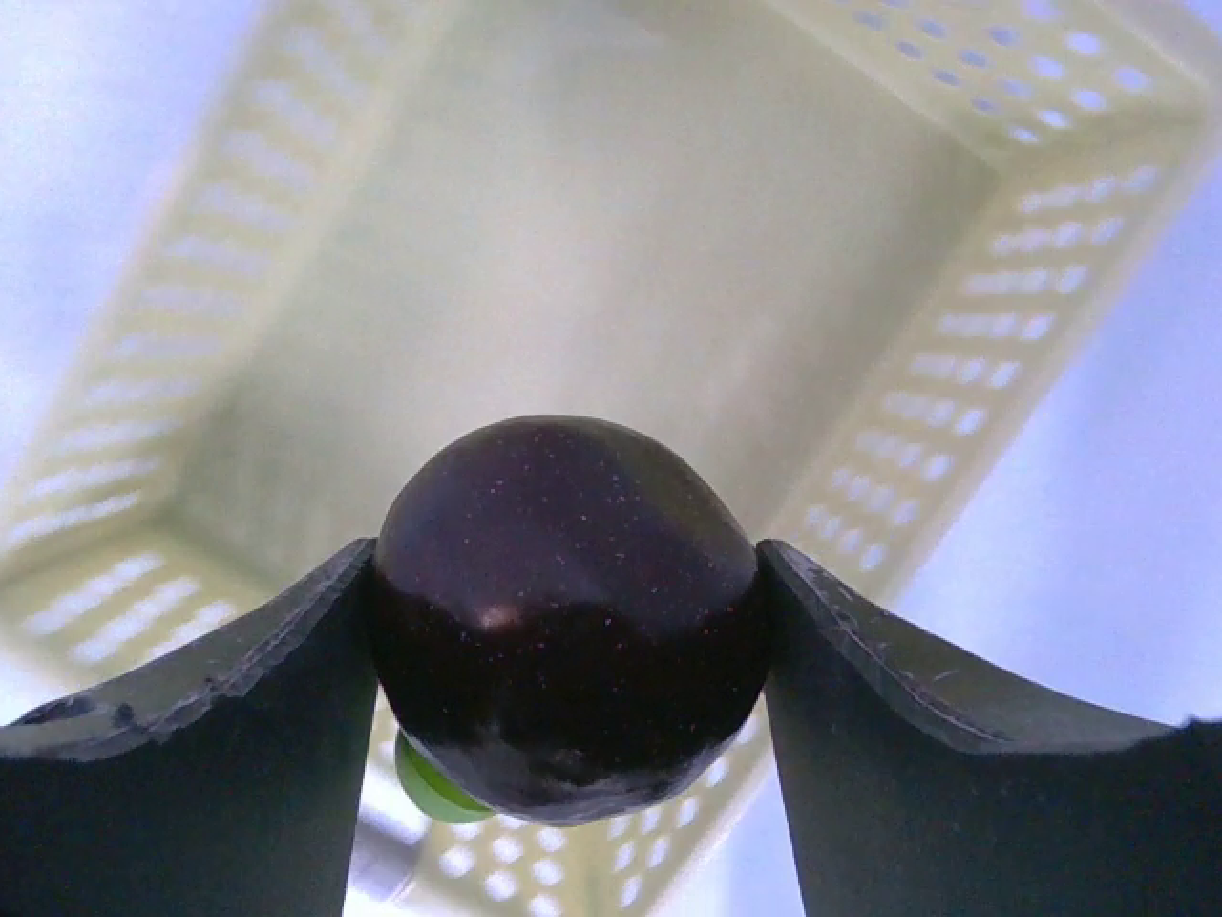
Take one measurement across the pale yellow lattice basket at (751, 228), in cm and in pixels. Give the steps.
Physical span ≈ 26.5 cm
Edges: (82, 352), (1153, 240)
Apparent span = sqrt((1153 - 82)^2 + (352 - 240)^2) = 1077 px
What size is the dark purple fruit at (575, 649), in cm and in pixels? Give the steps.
Physical span ≈ 6.1 cm
Edges: (518, 418), (616, 813)
Apparent span = sqrt((616 - 518)^2 + (813 - 418)^2) = 407 px
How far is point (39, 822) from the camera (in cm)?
5.1
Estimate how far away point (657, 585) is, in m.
0.114
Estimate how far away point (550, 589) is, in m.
0.111
